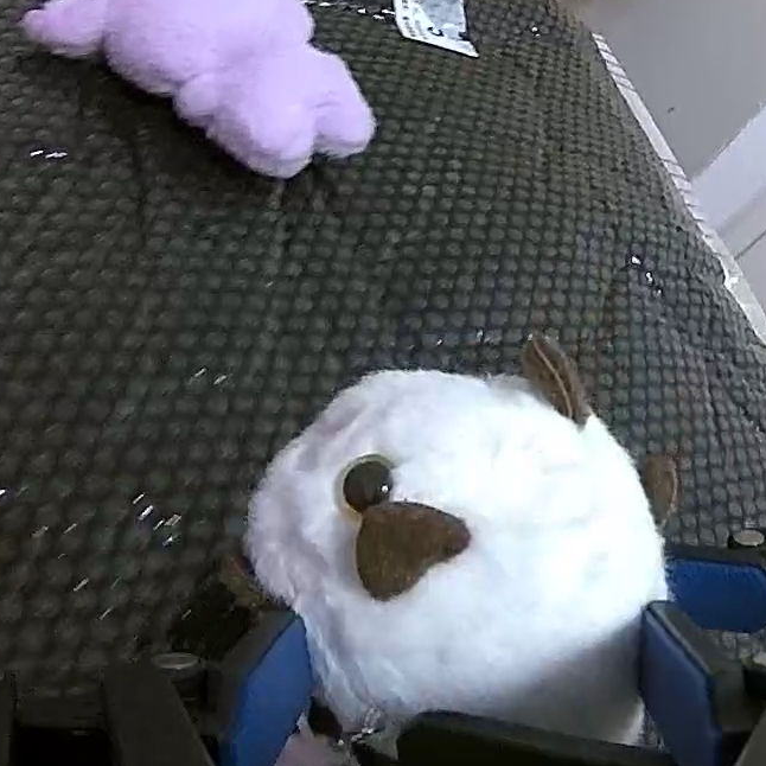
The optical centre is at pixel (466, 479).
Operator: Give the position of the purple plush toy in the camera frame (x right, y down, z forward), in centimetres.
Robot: (-8.1, -11.9, 24.7)
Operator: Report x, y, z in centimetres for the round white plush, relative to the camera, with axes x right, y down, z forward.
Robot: (0.9, 3.4, 13.7)
